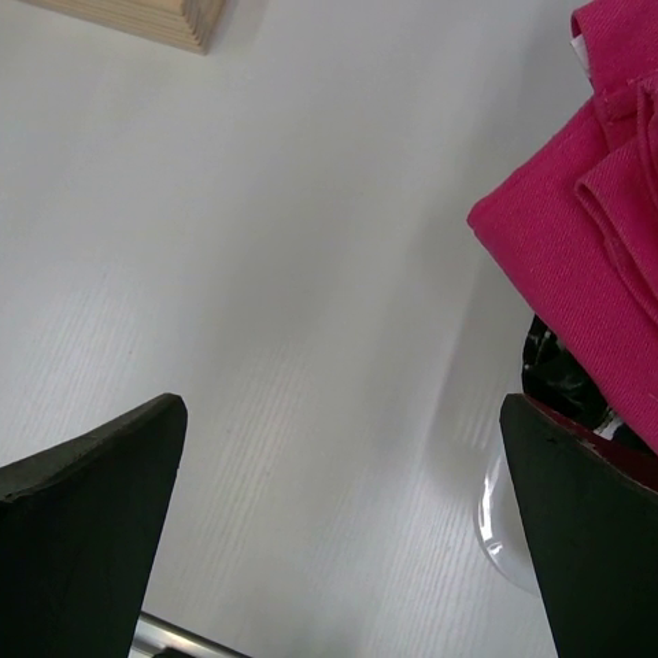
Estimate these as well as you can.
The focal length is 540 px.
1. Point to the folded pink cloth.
(657, 274)
